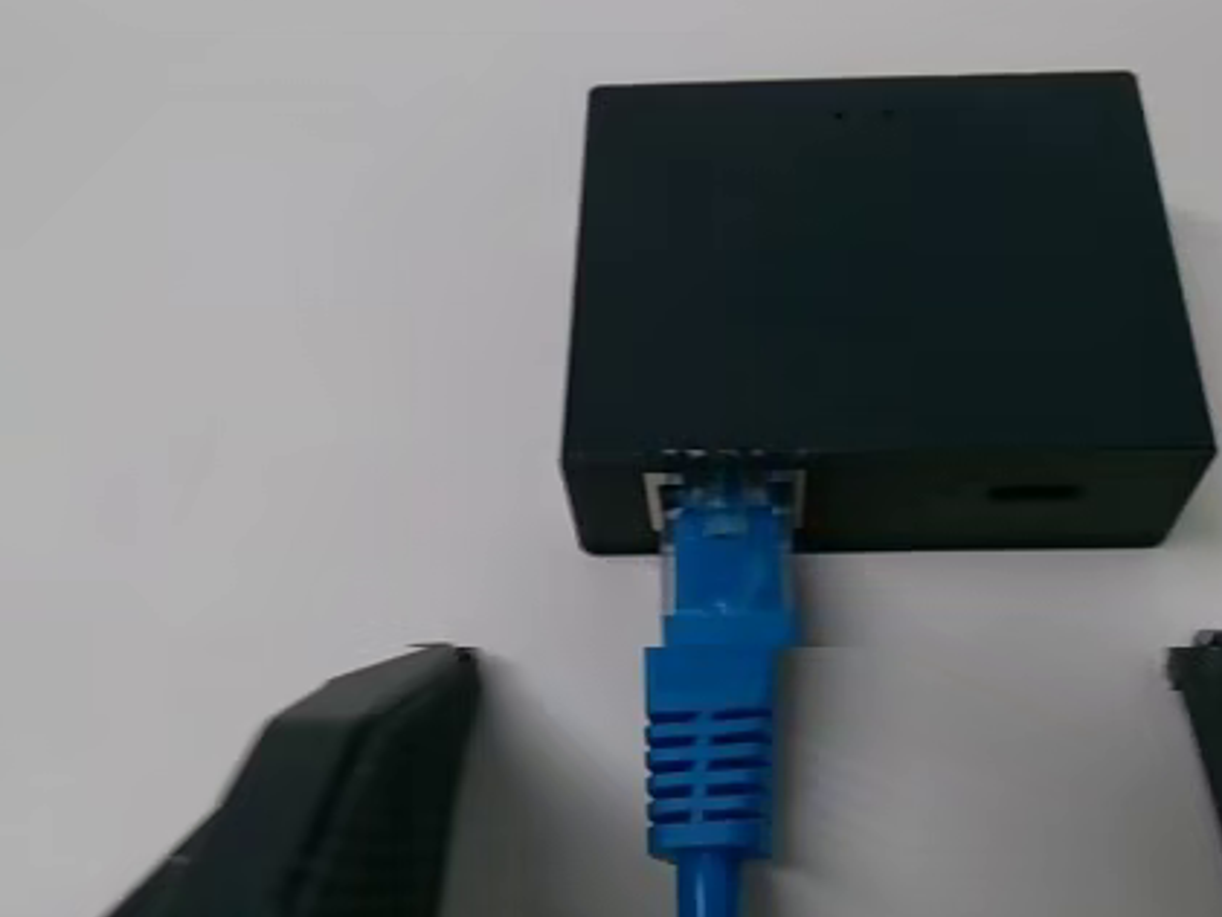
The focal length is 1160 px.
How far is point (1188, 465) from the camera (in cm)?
9.5
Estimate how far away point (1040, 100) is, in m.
0.11
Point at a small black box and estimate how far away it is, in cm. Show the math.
Position in the image: (895, 291)
Edge pixels: (576, 317), (1183, 308)
Apparent span = sqrt((1183 - 576)^2 + (317 - 308)^2) = 607 px
Real span ≈ 5.2 cm
Distance = focal length * real span / apparent span = 1160 * 5.2 / 607 = 9.9 cm
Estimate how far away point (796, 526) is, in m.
0.10
